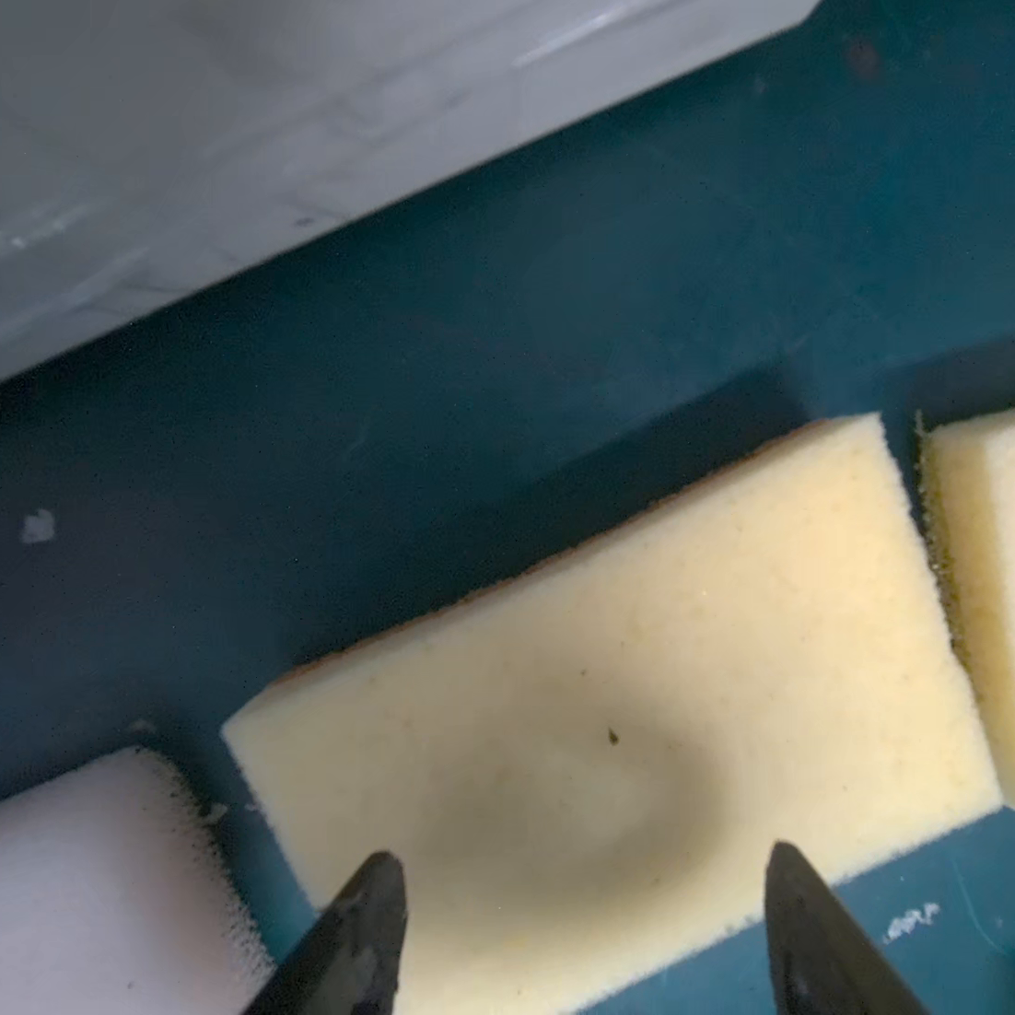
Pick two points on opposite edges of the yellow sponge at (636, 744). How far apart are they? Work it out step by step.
Actual span ≈ 11.3 cm
Edge pixels: (310, 901), (936, 601)
Apparent span = √((936 − 310)² + (901 − 601)²) = 694 px
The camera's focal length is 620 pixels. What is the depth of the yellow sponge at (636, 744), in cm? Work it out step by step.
Depth = focal length × actual span / apparent span = 620 × 11.3 / 694 = 10.1 cm
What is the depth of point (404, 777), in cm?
10.0
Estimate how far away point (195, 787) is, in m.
0.12
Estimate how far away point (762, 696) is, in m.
0.10
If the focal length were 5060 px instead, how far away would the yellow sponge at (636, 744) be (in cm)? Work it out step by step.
Depth = focal length × actual span / apparent span = 5060 × 11.3 / 694 = 82.4 cm
